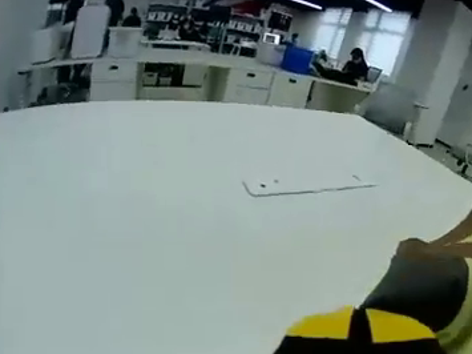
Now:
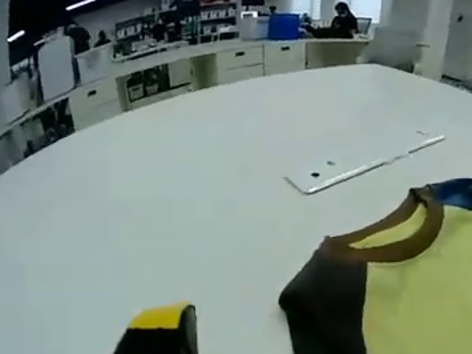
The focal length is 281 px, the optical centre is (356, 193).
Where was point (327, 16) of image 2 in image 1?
[343, 58]
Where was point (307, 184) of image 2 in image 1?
[256, 189]
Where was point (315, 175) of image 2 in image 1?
[263, 185]
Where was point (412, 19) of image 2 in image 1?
[419, 79]
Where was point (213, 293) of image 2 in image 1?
[176, 232]
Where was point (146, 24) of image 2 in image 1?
[177, 15]
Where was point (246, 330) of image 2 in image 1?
[188, 255]
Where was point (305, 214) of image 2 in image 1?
[246, 208]
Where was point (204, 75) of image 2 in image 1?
[214, 83]
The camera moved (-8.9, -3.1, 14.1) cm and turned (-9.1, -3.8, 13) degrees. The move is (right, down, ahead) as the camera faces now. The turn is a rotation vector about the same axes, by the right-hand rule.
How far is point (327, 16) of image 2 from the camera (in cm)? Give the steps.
Match in image 1: (343, 58)
Lens distortion: too large to triangulate
Depth ≈ 533.0 cm
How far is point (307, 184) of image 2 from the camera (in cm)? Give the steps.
Match in image 1: (256, 189)
Lens distortion: too large to triangulate
Depth ≈ 32.7 cm
